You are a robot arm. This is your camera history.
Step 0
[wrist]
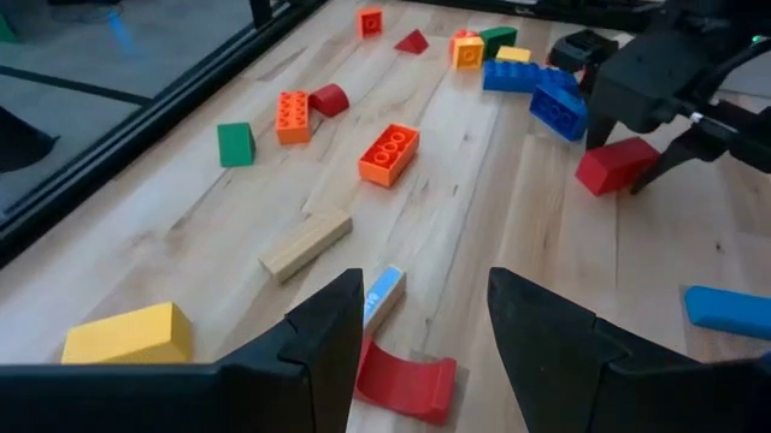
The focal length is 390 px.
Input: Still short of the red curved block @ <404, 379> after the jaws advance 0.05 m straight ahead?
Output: yes
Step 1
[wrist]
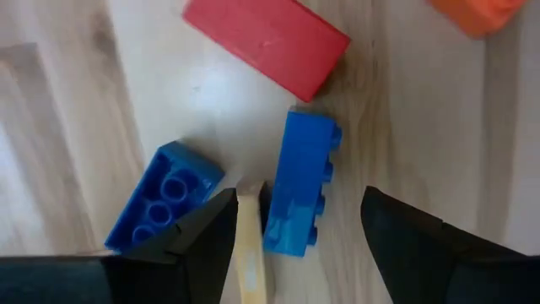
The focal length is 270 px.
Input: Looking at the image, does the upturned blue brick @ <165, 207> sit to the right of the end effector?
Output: no
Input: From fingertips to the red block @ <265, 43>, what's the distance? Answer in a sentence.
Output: It measures 0.063 m.
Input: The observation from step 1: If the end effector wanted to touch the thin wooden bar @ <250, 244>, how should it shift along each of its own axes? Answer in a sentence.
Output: Travel 0.021 m to the left, 0.030 m down and 0.012 m forward.
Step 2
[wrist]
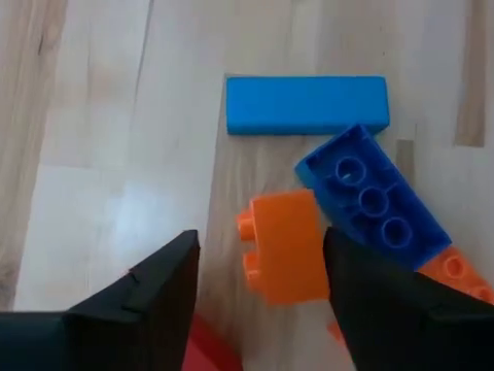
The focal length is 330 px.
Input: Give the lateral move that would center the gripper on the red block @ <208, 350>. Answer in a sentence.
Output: That's 0.017 m to the left.
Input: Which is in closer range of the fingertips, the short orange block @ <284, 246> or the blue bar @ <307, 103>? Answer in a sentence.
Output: Closest is the short orange block.
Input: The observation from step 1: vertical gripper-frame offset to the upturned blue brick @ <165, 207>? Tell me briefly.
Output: Around 0.014 m down, I think.
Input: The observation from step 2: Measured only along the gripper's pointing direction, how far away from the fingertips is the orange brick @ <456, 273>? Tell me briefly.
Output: Close to 0.021 m.
